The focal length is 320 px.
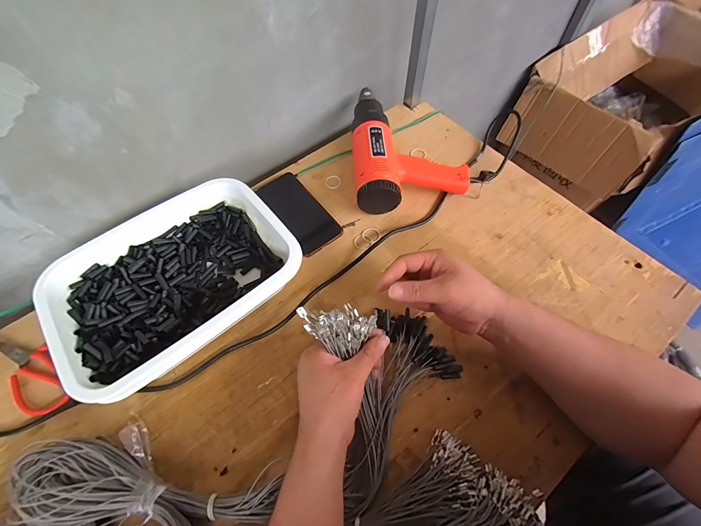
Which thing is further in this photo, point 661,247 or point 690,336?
point 661,247

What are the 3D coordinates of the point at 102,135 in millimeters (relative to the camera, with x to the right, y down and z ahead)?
(-340, -174, 436)

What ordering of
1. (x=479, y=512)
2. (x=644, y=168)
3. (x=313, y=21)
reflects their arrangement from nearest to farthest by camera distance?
(x=479, y=512) < (x=313, y=21) < (x=644, y=168)

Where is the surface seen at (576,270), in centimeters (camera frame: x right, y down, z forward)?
(34.1, 1.1, 48.1)

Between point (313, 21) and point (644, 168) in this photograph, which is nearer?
point (313, 21)

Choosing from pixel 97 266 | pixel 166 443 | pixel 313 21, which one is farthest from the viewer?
pixel 313 21

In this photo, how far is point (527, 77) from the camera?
111.5 centimetres

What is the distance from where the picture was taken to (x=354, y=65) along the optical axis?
2.035 ft

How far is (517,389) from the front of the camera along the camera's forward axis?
40.3 cm

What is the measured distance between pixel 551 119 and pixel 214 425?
4.273ft

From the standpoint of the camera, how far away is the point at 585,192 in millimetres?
1112

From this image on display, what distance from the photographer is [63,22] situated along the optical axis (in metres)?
0.343

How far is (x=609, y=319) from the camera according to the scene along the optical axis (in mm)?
446

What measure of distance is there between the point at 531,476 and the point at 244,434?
0.337m

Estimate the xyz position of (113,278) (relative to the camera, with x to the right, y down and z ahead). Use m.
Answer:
(-0.321, 0.021, 0.431)

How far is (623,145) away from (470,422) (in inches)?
42.64

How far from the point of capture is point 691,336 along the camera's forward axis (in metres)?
1.062

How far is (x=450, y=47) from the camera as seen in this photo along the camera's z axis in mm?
789

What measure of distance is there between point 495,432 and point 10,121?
0.678 metres

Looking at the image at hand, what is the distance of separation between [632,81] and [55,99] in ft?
6.315

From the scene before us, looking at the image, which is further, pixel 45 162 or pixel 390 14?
pixel 390 14

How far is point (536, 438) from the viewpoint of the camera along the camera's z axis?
0.380 meters

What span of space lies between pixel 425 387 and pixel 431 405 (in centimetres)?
2.1
